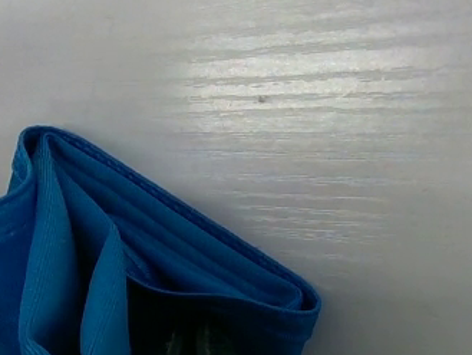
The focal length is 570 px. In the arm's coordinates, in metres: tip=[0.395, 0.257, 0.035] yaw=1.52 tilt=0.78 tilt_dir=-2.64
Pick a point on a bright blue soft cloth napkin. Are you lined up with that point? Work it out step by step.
Bright blue soft cloth napkin: pixel (60, 275)
Going straight down, the gripper lands at: (192, 330)
Offset right in the image: about -0.019 m
Offset up in the image: about 0.019 m
Image right, in the arm's axes = (cos(yaw), sin(yaw)) = (cos(1.52), sin(1.52)) = (0.051, 0.999)
Image up, in the arm's axes = (-sin(yaw), cos(yaw)) = (-0.999, 0.051)
Move = offset right * image right + offset up * image up = -0.019 * (0.051, 0.999) + 0.019 * (-0.999, 0.051) = (-0.020, -0.018) m
Goal = tip + move = (0.395, 0.257) + (-0.020, -0.018) = (0.375, 0.239) m
Distance to move = sqrt((-0.020)^2 + (-0.018)^2) = 0.027 m
Lined up (within 0.02 m)? 0.027 >= 0.02, so no
